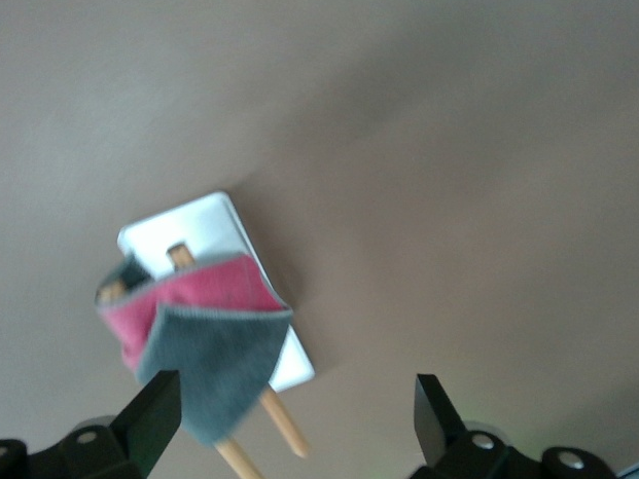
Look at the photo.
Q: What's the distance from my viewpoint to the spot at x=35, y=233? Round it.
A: 35 cm
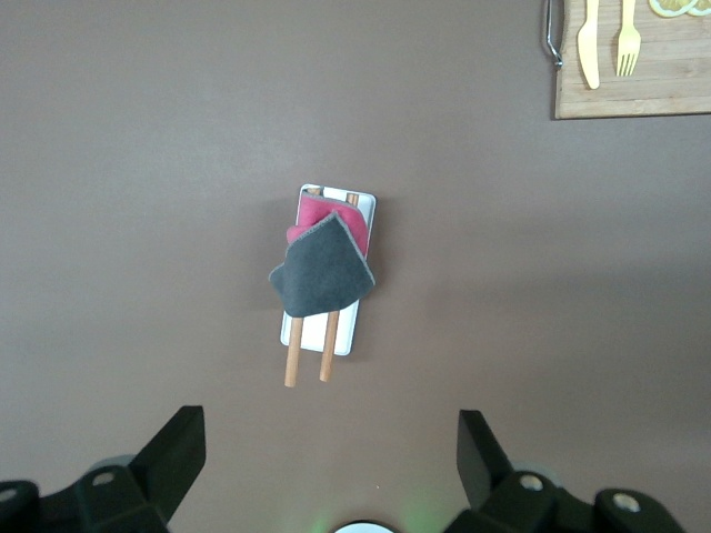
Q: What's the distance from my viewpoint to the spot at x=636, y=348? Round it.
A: 62 cm
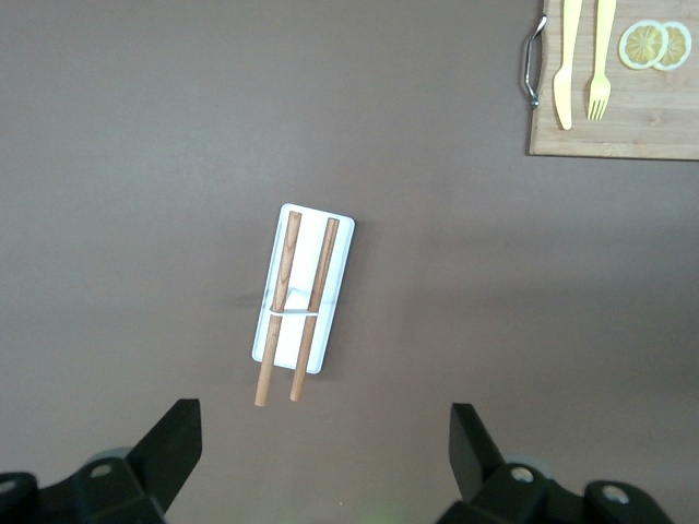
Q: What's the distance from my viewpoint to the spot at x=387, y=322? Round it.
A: 63 cm
